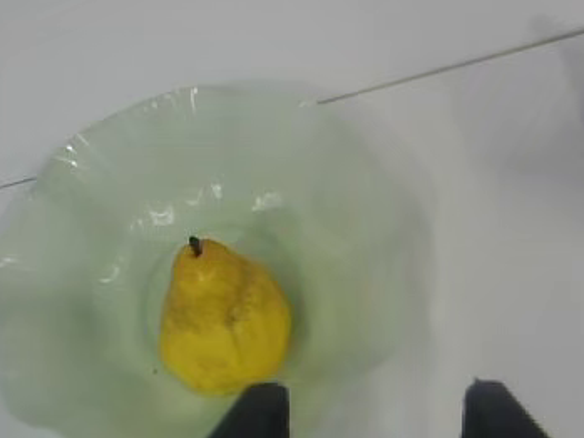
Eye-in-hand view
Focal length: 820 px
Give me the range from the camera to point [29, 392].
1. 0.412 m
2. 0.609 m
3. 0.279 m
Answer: 1. 0.412 m
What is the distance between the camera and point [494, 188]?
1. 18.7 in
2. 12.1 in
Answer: 1. 18.7 in
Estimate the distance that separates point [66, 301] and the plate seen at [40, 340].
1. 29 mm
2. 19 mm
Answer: 1. 29 mm
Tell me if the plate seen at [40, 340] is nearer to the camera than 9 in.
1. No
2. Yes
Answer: 1. No
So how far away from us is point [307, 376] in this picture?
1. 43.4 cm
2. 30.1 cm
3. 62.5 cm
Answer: 1. 43.4 cm
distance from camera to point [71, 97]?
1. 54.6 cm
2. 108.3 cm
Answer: 1. 54.6 cm
